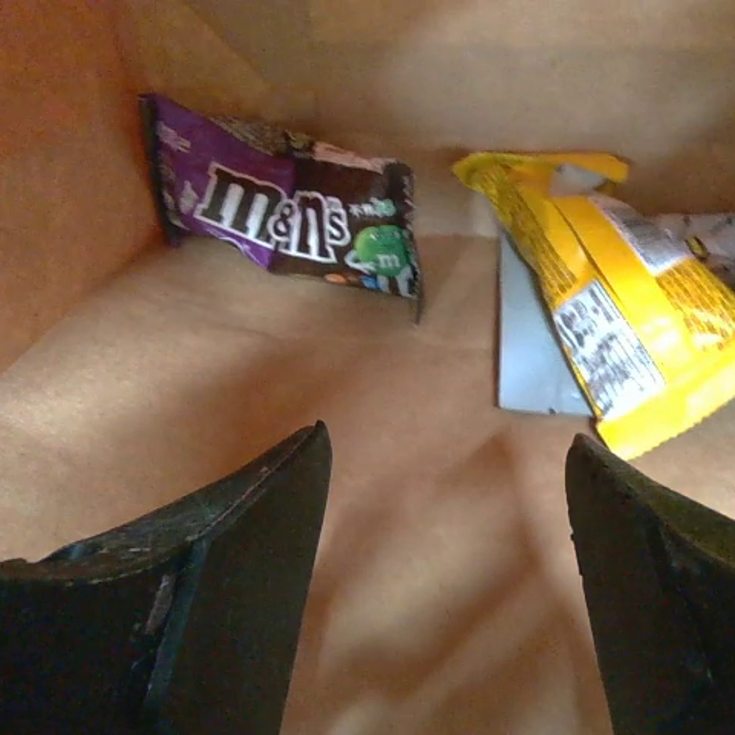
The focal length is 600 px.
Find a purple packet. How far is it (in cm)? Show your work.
Location: (311, 207)
Endpoints: (262, 266), (301, 135)
Size in the image = √((301 − 262)² + (266 − 135)²) = 137 px
True size ≈ 4.9 cm
Depth = focal length × true size / size in the image = 600 × 4.9 / 137 = 21.5 cm
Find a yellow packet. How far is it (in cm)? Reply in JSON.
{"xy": [662, 345], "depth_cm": 17.8}
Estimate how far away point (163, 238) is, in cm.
24.7
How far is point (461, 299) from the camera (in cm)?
22.5
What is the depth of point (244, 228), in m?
0.221
